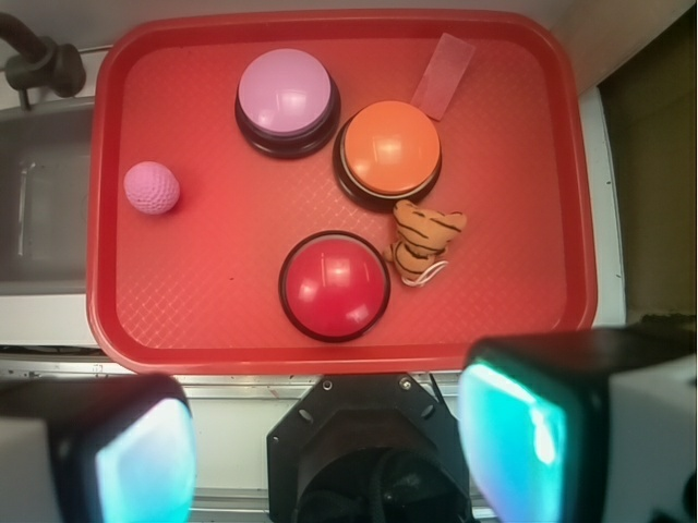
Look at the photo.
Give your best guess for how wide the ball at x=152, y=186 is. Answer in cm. 4.0 cm
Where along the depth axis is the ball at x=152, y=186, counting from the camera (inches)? 10.5 in
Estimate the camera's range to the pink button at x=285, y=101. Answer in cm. 26.8 cm
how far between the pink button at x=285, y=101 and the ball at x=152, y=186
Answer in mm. 119 mm
